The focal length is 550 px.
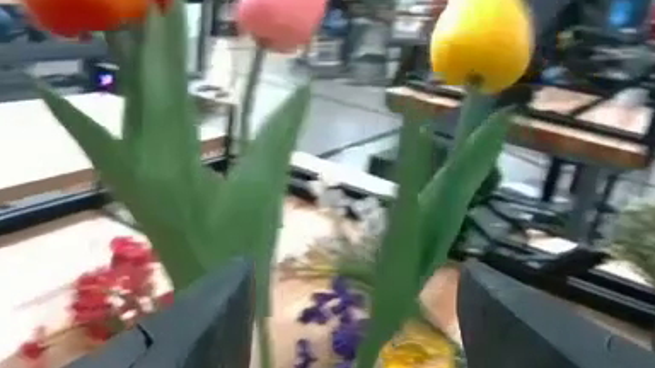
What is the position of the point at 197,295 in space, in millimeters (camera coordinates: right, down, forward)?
(-20, 17, 84)

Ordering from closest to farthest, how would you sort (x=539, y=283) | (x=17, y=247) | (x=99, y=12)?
(x=99, y=12), (x=17, y=247), (x=539, y=283)

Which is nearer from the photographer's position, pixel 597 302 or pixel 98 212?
pixel 597 302

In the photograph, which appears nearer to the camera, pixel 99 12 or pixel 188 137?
pixel 99 12

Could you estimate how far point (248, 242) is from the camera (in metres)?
0.207

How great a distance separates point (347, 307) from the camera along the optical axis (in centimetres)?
49.1

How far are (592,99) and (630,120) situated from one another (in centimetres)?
23.1

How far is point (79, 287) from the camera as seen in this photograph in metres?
0.470

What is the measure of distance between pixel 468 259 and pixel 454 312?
0.118m

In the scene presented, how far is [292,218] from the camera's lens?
0.750m

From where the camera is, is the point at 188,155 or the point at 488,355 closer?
the point at 488,355

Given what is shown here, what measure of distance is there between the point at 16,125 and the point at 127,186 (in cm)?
39.7

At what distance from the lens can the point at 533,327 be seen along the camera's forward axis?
0.076 metres

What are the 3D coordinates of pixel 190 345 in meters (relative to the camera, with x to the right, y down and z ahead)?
(-0.017, 0.020, 0.069)

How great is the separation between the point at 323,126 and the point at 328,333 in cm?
396.7

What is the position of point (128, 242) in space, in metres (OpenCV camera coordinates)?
(-0.176, 0.052, 0.483)

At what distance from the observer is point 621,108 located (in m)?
1.891

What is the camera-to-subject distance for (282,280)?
0.596 m

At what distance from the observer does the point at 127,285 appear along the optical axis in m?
0.465

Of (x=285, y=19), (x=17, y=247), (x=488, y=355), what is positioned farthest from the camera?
(x=17, y=247)

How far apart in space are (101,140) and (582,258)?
600 mm

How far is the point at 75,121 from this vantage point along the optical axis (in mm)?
159

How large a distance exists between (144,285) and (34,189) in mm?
128
